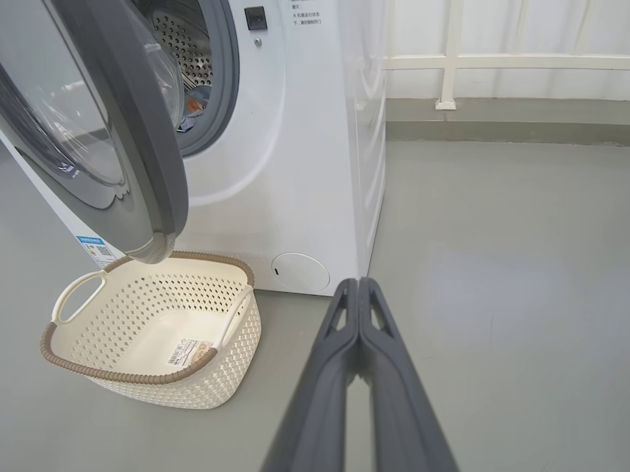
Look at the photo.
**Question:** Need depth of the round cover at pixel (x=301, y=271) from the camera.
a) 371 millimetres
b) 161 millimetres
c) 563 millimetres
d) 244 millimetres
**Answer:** c

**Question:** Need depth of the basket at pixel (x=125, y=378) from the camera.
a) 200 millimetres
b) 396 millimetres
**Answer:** b

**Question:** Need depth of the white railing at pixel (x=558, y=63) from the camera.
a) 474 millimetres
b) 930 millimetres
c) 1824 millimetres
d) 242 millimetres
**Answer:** b

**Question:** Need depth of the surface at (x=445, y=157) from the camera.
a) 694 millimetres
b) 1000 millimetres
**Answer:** b

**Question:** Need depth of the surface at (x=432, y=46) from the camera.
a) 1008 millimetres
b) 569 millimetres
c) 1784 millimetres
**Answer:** a

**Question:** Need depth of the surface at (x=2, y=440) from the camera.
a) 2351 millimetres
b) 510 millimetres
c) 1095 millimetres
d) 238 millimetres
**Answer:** b

